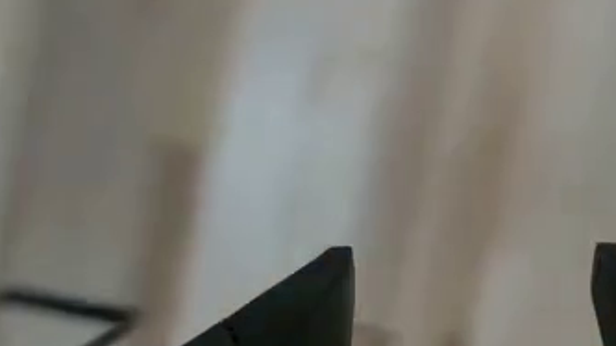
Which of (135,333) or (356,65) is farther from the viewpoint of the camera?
(135,333)

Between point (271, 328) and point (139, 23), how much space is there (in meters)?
0.327

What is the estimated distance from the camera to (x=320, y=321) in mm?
82

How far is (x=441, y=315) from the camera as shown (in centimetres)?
35.5

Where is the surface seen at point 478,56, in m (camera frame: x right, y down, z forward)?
(0.100, -0.069, 0.341)

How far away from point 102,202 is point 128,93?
0.066m

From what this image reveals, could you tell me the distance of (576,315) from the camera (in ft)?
1.125

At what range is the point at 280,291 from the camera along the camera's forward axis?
0.088 m

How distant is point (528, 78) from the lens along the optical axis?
33.7 centimetres

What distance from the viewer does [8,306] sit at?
0.395m

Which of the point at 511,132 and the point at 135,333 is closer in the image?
the point at 511,132

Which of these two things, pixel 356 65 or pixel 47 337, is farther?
pixel 47 337

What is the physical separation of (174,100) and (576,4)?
0.243 m

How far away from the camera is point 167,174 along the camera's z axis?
37.4cm

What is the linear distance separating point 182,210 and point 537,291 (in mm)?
218

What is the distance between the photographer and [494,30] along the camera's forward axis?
33.8 centimetres

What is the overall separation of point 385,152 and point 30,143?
20.9 centimetres

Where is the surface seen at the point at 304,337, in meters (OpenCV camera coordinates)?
(0.000, 0.021, 0.077)

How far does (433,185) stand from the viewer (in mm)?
350

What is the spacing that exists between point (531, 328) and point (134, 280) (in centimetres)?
24.1

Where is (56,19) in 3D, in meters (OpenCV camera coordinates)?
(-0.143, -0.089, 0.377)
